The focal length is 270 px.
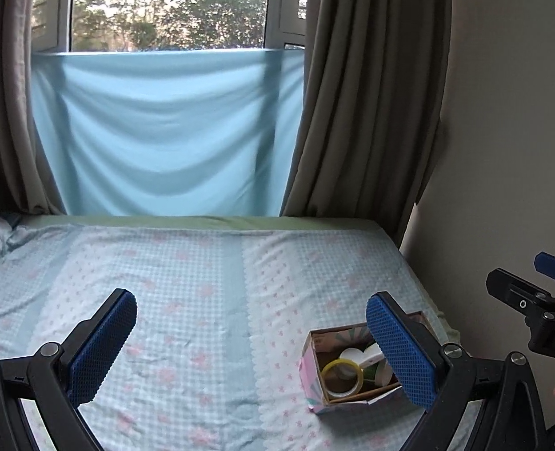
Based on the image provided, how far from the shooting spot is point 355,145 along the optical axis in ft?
3.245

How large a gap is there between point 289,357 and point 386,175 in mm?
835

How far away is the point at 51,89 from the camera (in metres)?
0.761

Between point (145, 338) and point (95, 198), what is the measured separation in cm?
86.6

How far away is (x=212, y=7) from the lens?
2.607 feet

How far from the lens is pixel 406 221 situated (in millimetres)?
1121

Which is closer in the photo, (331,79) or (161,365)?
(161,365)

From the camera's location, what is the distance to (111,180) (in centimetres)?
107.5

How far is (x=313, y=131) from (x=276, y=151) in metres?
0.264

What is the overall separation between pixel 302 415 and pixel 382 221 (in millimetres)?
916

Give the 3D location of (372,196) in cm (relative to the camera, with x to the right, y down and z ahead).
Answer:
(41.8, -12.5, 114.5)

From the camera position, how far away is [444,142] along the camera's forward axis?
899 mm

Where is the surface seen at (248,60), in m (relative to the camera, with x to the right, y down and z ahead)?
(-0.100, -0.637, 0.918)

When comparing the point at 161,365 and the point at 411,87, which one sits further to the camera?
the point at 411,87

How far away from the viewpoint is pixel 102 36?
0.747 metres

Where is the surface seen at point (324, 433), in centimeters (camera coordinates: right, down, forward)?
(11.0, 43.4, 44.6)

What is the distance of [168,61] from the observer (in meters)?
0.857

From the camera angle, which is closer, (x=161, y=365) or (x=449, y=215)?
(x=161, y=365)

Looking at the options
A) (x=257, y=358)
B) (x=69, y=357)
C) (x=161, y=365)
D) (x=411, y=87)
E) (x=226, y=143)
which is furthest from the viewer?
(x=226, y=143)

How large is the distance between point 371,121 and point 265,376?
901 millimetres

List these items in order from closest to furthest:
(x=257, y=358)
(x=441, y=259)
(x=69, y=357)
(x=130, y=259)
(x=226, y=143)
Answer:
(x=69, y=357) → (x=257, y=358) → (x=130, y=259) → (x=441, y=259) → (x=226, y=143)

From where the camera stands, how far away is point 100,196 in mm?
1102

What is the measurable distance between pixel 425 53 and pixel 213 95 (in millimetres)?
851
